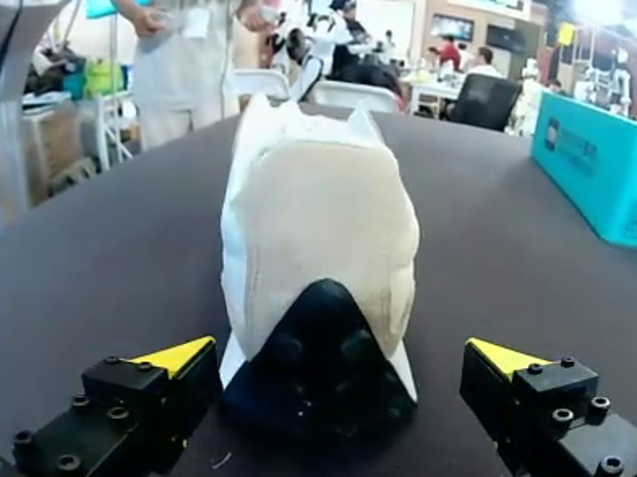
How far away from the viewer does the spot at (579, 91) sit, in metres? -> 3.42 meters.
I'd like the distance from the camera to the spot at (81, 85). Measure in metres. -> Estimated at 1.48 meters.
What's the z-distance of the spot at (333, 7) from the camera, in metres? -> The depth is 2.68 meters.
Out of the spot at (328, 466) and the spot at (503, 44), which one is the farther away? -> The spot at (503, 44) is further away.
